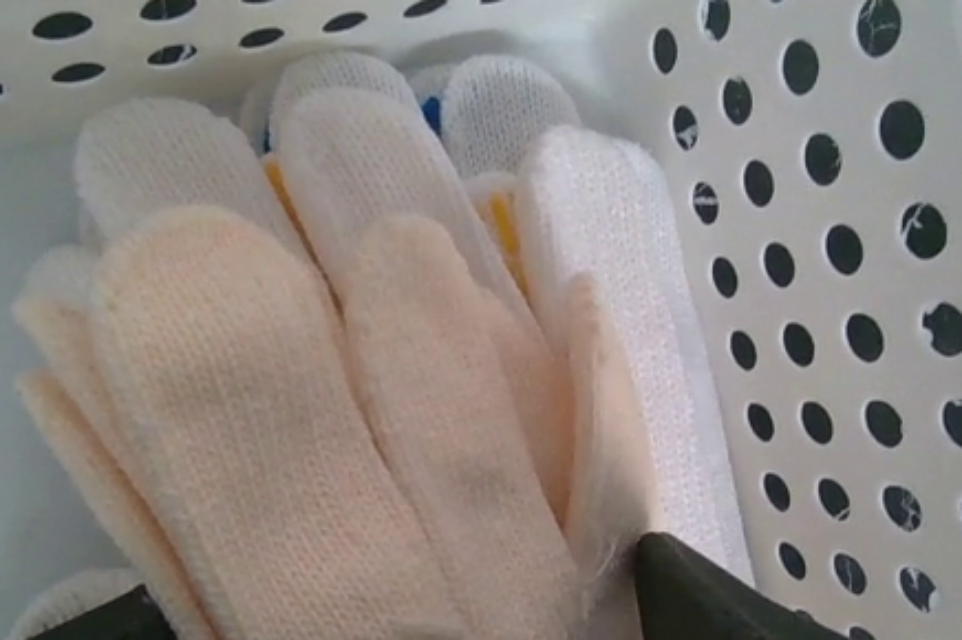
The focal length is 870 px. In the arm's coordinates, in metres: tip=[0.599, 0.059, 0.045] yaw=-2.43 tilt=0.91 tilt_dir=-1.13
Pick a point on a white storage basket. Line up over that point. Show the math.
White storage basket: at (782, 47)
Spot straight below the gripper: (448, 551)
Gap right in the picture ≈ 0.047 m
Gap up in the picture ≈ 0.082 m
Picture right, in the arm's axes = (cos(yaw), sin(yaw)) = (cos(-2.43), sin(-2.43)) = (-0.757, -0.653)
Picture up, in the arm's axes = (-sin(yaw), cos(yaw)) = (0.653, -0.757)
Move = gap right · picture right + gap up · picture up = 0.047 · (-0.757, -0.653) + 0.082 · (0.653, -0.757) = (0.018, -0.093) m
Target = tip + move = (0.599, 0.059) + (0.018, -0.093) = (0.617, -0.034) m
Length of the move = √(0.018² + (-0.093)²) = 0.095 m
Already lined up (within 0.02 m)? 0.095 ≥ 0.02, so no
